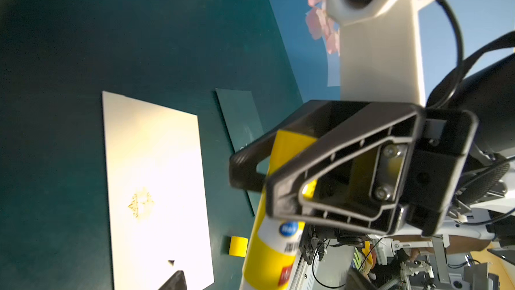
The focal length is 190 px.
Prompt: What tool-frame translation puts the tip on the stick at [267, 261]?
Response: 0.000 meters to the right, 0.001 meters up, 0.003 meters forward.

